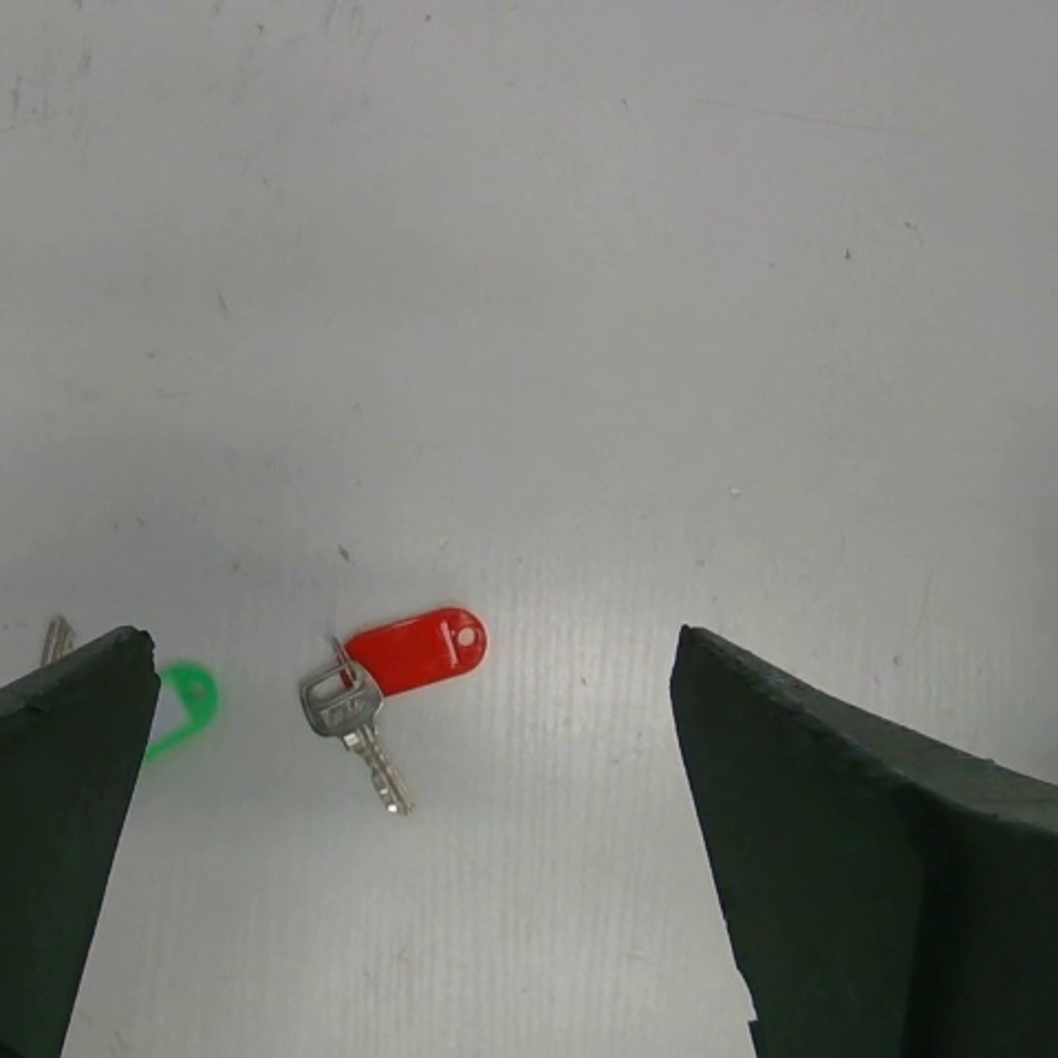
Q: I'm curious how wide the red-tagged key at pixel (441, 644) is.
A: Somewhere near 2.2 cm.
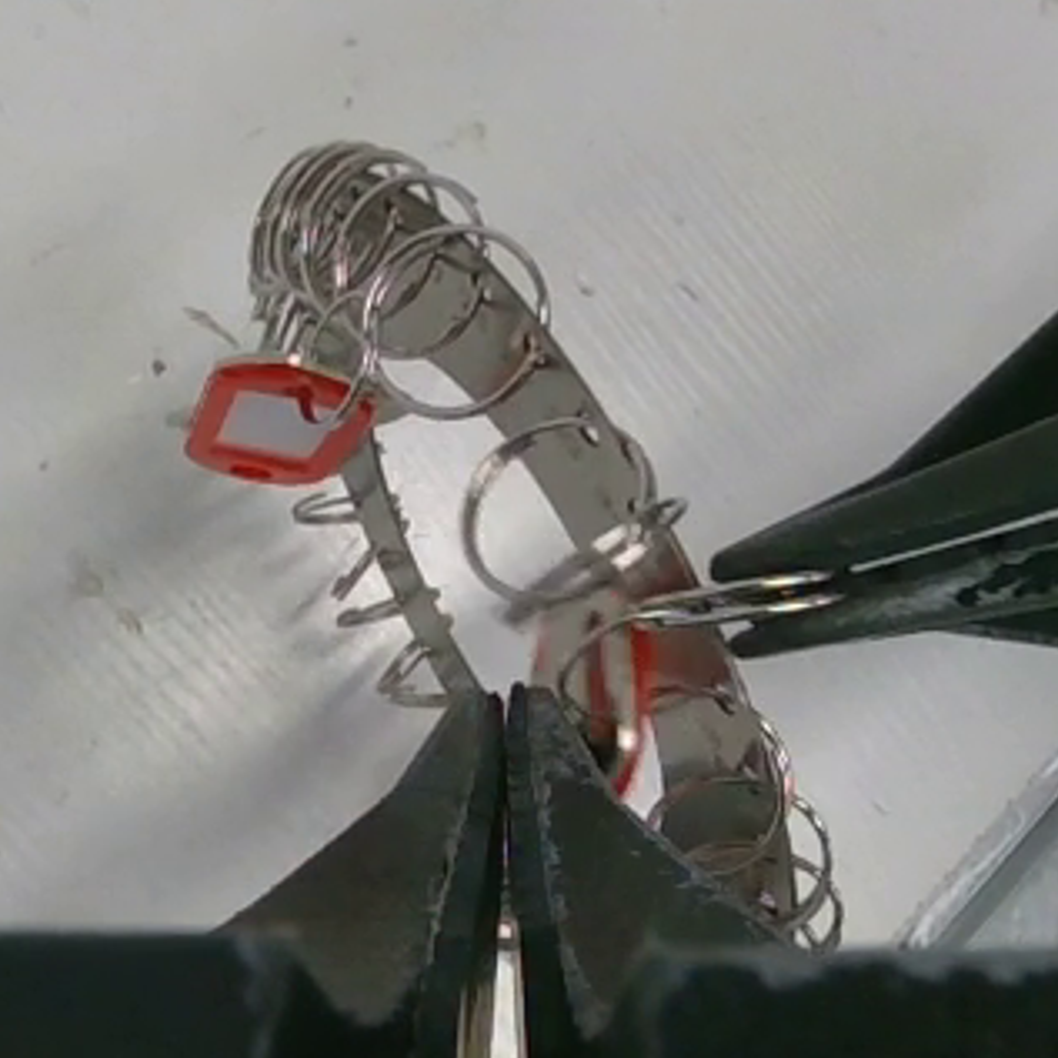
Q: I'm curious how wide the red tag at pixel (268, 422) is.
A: Somewhere near 2.1 cm.
